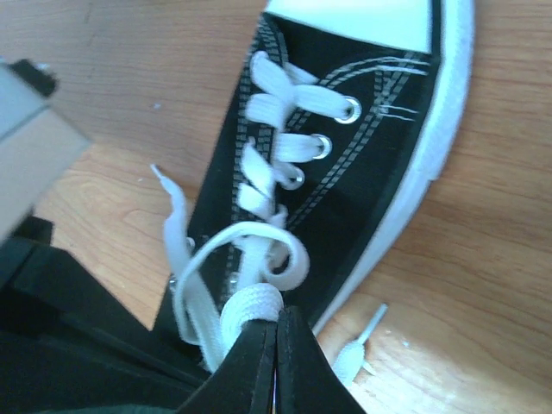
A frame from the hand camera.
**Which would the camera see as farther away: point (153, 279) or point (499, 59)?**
Point (153, 279)

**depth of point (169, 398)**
0.112 metres

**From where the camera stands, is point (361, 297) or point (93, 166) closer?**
Point (361, 297)

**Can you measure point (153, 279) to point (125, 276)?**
0.027 metres

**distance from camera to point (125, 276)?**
0.221 metres

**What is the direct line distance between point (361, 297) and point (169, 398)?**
0.081 metres

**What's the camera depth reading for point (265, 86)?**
0.123 metres

